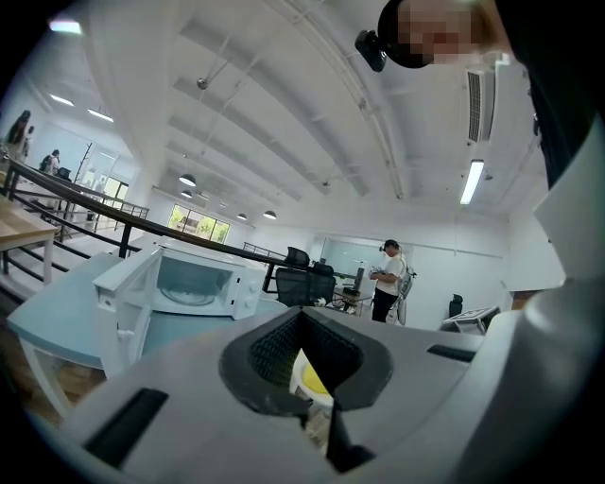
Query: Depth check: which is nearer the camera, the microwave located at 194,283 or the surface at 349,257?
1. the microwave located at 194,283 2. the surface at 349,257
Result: 1
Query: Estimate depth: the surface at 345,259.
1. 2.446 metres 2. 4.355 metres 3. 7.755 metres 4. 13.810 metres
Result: 2
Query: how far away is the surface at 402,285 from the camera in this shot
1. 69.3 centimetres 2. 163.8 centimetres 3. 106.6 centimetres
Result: 2
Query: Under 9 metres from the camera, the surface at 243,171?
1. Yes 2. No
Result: 1
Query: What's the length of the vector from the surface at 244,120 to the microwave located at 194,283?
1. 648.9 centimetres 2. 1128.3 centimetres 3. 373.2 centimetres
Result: 3
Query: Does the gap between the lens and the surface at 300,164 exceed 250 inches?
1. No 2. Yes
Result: 1
